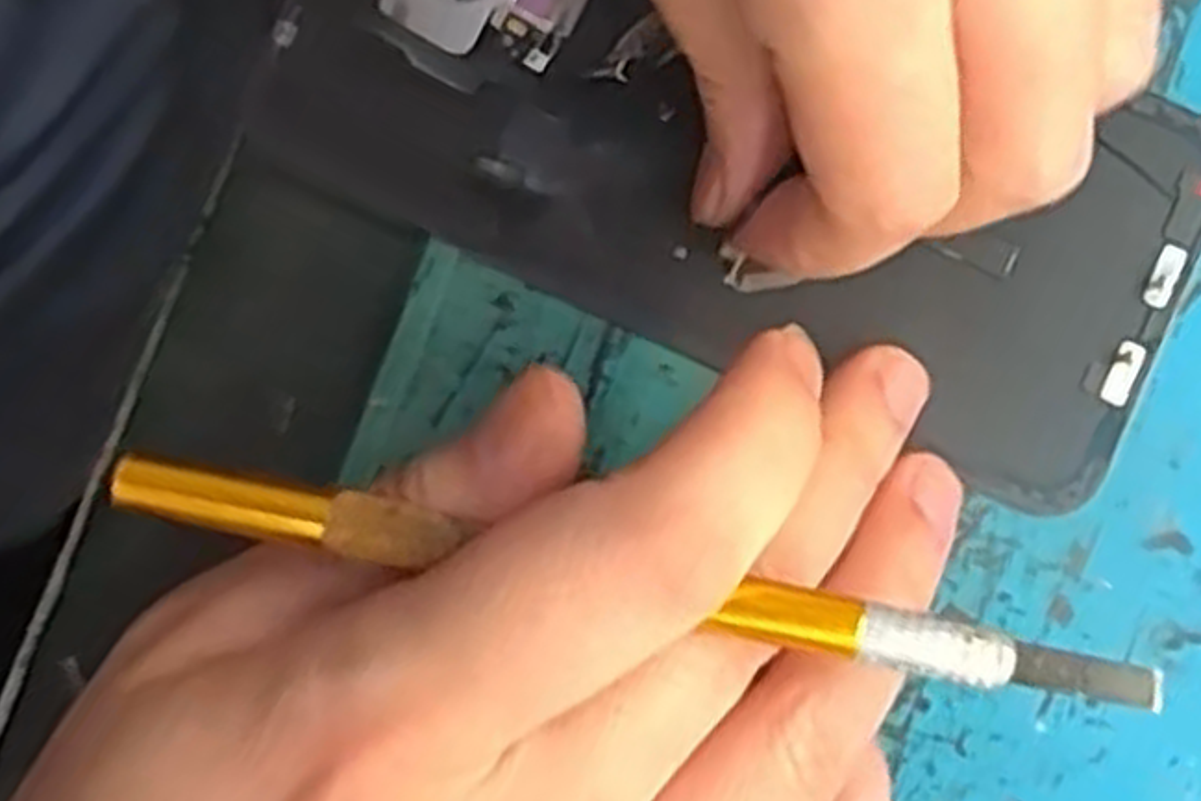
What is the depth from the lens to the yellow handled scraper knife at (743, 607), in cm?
16.9
